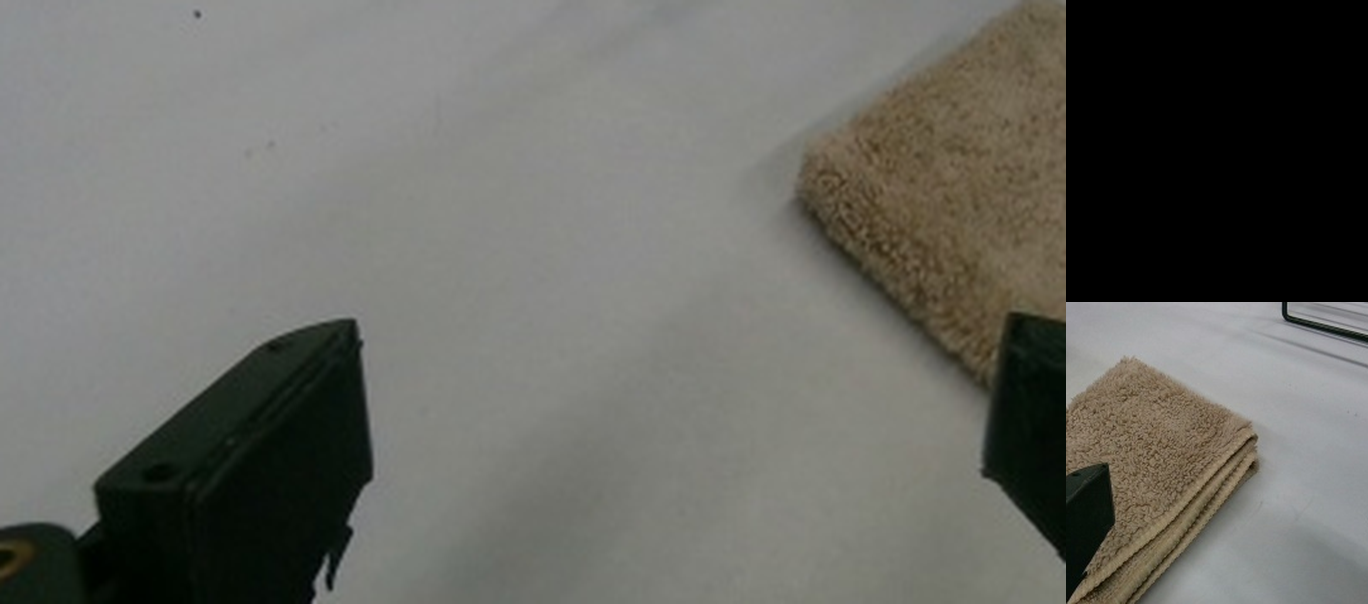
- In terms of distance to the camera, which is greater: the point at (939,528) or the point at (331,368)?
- The point at (939,528)
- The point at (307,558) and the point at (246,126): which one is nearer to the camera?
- The point at (307,558)
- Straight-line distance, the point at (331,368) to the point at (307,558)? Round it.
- Roughly 2 cm
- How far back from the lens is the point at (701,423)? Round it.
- Roughly 17 cm
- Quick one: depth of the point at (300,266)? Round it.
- Roughly 19 cm
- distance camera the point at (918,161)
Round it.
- Roughly 19 cm
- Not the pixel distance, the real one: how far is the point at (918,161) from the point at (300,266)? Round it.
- Roughly 16 cm
